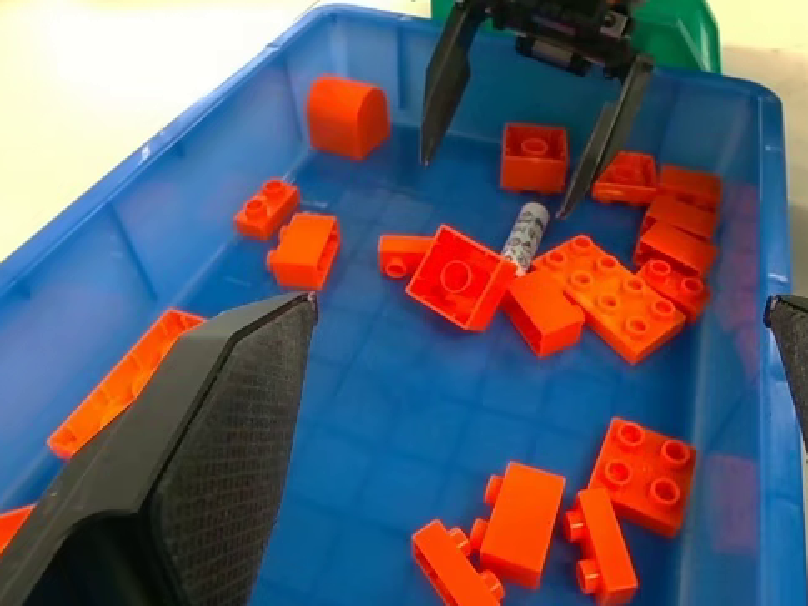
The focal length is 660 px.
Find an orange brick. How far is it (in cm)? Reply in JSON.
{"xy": [510, 541], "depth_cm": 18.7}
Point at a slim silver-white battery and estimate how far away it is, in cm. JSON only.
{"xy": [528, 228], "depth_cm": 28.6}
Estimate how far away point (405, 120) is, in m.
0.359
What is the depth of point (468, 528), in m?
0.203
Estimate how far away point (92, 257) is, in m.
0.217
